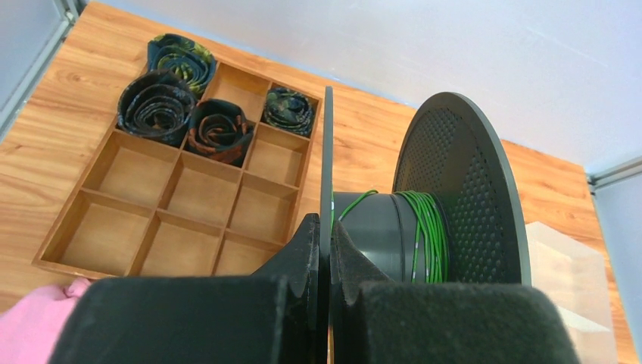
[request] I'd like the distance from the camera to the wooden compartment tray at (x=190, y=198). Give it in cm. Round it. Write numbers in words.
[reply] Forty-five centimetres
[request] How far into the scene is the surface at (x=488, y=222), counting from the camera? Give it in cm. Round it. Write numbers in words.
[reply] Thirteen centimetres
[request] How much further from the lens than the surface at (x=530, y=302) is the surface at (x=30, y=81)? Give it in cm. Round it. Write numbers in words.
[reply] Forty-two centimetres
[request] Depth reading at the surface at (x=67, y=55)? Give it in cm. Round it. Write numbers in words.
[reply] Forty-seven centimetres
